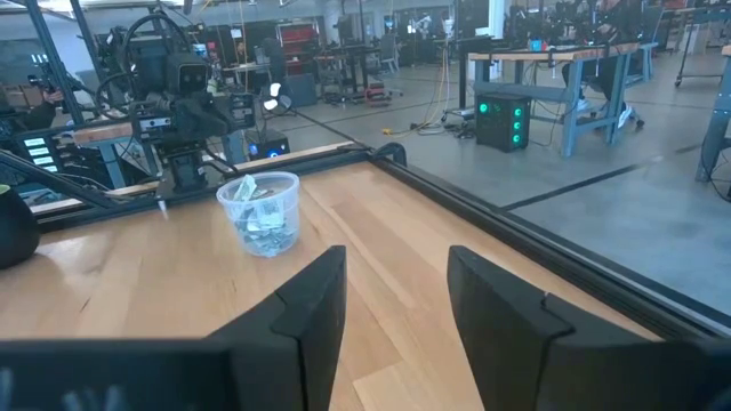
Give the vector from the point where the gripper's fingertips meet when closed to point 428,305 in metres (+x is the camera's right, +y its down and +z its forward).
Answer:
(0.054, 0.082, 0.257)

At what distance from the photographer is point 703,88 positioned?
172.07 inches

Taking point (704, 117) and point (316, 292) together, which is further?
point (704, 117)

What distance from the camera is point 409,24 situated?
479.9 centimetres

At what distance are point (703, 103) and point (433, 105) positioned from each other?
2796 mm

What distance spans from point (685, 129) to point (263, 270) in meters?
4.163

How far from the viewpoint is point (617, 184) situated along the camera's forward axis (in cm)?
245.5

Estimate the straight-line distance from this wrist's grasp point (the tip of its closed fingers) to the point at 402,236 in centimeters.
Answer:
39.4

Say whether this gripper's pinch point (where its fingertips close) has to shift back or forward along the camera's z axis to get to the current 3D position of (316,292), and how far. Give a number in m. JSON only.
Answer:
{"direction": "back", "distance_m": 0.036}

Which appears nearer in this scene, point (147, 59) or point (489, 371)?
point (489, 371)

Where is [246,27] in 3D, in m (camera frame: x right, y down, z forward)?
(-1.358, -2.032, 4.280)

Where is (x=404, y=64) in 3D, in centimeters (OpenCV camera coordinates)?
(54.4, -183.8, 490.6)

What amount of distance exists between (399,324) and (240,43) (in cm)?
461.6

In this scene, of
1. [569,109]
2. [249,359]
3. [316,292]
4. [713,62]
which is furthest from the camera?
[713,62]

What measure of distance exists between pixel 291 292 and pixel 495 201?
2485 millimetres

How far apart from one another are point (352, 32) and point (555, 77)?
102.14 inches

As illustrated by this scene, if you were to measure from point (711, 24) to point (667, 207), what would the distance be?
3.497m

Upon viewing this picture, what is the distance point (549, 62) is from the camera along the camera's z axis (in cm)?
247.7

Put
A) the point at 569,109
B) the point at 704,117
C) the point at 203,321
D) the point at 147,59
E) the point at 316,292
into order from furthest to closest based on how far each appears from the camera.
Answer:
the point at 704,117, the point at 569,109, the point at 147,59, the point at 203,321, the point at 316,292

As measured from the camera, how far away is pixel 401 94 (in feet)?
16.014

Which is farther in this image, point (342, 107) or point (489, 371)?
point (342, 107)

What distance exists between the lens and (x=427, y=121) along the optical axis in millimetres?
4004

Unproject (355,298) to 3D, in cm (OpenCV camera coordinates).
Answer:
(-0.8, 9.9, 38.8)

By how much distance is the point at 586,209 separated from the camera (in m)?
2.194

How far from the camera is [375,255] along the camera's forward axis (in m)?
0.464

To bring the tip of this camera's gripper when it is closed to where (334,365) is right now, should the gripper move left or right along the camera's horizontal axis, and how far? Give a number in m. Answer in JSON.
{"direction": "left", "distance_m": 0.017}

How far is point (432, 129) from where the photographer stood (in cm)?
405.1
